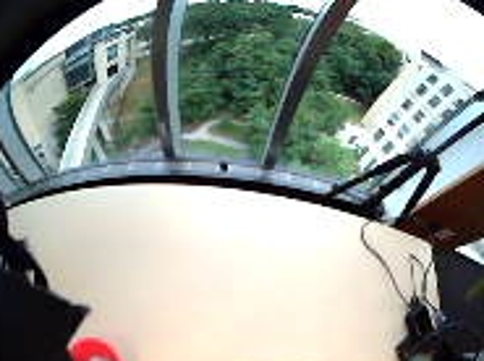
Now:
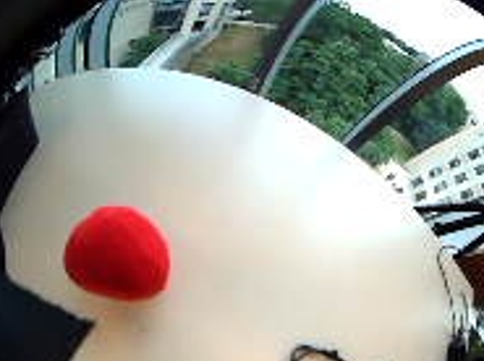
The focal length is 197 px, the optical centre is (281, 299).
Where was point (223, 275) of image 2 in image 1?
[156, 350]
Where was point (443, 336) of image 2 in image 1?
[392, 311]
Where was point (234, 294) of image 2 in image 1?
[166, 359]
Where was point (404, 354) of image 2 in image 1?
[336, 351]
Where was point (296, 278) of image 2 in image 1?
[204, 332]
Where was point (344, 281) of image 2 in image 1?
[245, 316]
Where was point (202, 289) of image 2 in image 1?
out of view
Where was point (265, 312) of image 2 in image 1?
out of view
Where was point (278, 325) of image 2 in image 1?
out of view
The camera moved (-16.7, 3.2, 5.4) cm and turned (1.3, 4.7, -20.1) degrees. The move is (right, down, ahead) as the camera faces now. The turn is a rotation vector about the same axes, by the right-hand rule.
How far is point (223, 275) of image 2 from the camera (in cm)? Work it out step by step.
In image 1: (156, 350)
Lens distortion: too large to triangulate
Depth ≈ 18.9 cm
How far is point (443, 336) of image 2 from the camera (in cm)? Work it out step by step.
In image 1: (392, 311)
Lens distortion: too large to triangulate
Depth ≈ 34.3 cm
